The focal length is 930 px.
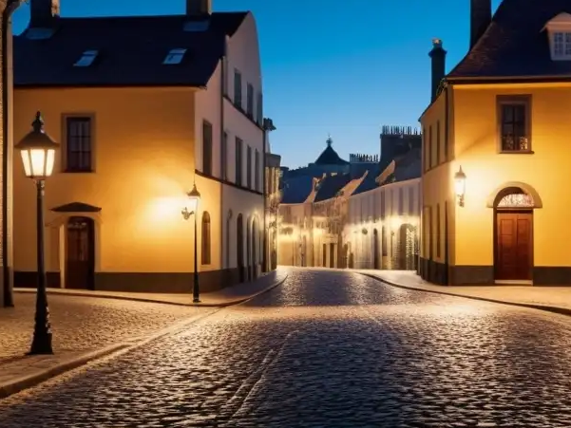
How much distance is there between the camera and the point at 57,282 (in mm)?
29174

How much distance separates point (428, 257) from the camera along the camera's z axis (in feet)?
119

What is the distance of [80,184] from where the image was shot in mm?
29032

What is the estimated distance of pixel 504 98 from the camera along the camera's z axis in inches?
1146

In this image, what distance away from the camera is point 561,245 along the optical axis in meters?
28.8

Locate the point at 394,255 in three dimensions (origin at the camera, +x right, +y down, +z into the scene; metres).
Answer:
(6.77, 2.58, 57.69)

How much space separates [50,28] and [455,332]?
2338 cm

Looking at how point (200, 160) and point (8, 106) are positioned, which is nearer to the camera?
point (8, 106)

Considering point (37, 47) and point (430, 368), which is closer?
point (430, 368)

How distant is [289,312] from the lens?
66.2ft

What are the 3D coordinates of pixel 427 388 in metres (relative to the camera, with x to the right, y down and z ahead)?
(1.42, 1.75, 9.42)

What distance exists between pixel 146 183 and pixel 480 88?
426 inches

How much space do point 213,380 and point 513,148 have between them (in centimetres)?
2084

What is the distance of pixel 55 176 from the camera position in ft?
95.9

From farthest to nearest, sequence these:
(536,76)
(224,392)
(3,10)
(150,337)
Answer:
(536,76) > (3,10) > (150,337) > (224,392)

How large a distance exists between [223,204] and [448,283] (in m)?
8.42

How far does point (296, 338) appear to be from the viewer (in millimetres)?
14364

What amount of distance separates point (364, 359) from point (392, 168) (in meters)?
49.8

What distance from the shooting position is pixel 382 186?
60.0 m

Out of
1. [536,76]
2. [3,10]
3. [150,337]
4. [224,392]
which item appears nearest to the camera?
[224,392]

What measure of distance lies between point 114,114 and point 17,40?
6.61 meters

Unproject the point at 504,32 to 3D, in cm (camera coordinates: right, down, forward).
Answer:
(732, -607, 3063)

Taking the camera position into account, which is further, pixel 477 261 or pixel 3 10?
pixel 477 261
